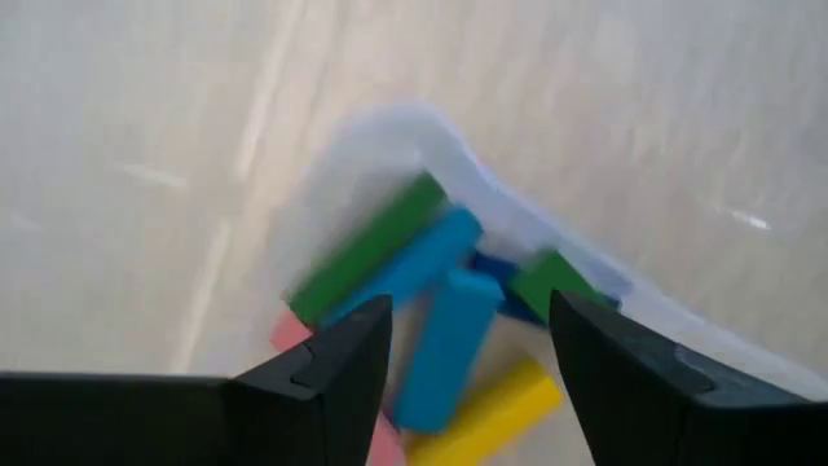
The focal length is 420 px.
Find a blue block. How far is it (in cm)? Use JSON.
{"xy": [470, 295], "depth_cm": 15.9}
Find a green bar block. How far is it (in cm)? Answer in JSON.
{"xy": [406, 214], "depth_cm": 15.7}
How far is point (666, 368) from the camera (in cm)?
6.3
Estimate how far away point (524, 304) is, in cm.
16.9
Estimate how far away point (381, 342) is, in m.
0.088
